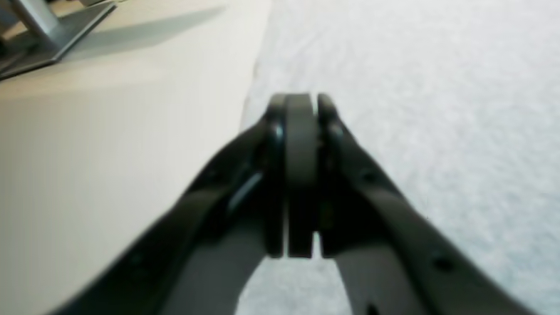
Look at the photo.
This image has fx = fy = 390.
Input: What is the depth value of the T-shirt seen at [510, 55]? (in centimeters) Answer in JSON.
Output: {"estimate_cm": 26}
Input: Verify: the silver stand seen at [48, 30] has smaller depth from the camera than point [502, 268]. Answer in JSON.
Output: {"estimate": false}
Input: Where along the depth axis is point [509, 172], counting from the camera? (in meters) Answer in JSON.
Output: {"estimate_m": 0.20}
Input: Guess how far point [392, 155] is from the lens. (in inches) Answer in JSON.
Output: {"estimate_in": 9}
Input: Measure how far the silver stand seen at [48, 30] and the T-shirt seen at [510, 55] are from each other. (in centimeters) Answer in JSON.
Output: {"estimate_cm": 74}
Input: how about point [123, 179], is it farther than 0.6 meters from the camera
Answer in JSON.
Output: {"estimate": false}
